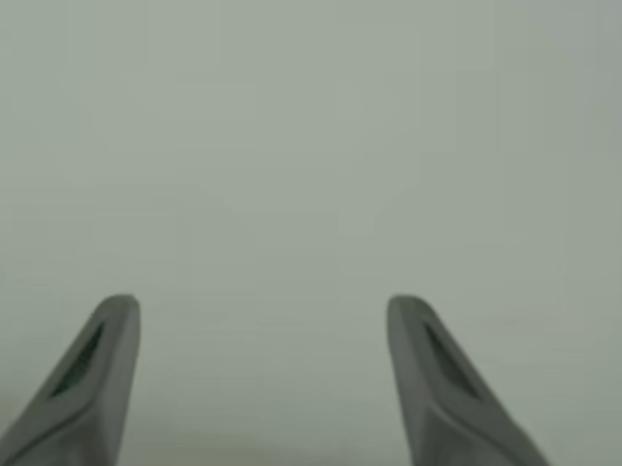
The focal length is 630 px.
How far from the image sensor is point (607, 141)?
0.547m

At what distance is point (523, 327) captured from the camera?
1.909ft

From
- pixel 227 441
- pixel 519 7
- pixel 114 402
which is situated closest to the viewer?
pixel 114 402

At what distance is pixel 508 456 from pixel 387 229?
0.504 metres

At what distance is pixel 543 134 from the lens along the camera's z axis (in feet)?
1.808

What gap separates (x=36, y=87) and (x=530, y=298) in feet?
1.635

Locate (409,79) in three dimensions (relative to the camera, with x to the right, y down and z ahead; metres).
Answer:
(0.082, -0.130, 0.553)

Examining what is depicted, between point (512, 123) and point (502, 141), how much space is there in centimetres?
1.6

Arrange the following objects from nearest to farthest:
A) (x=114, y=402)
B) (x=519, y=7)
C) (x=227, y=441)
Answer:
(x=114, y=402) < (x=519, y=7) < (x=227, y=441)

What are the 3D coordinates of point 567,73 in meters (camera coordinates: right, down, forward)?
(0.207, -0.130, 0.540)

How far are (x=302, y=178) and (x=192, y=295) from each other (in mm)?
158

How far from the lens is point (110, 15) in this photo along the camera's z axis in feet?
1.870

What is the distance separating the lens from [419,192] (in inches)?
22.42

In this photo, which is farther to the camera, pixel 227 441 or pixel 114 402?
pixel 227 441

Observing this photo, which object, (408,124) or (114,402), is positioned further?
(408,124)

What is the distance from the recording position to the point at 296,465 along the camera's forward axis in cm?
44.2

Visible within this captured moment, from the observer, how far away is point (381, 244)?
0.581 metres

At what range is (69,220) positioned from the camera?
609mm

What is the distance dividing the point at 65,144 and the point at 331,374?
341 mm

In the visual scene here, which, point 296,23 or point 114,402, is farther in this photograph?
point 296,23

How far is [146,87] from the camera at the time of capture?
1.897ft

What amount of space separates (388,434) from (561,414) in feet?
0.522

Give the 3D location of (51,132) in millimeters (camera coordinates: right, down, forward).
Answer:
(-251, -99, 596)
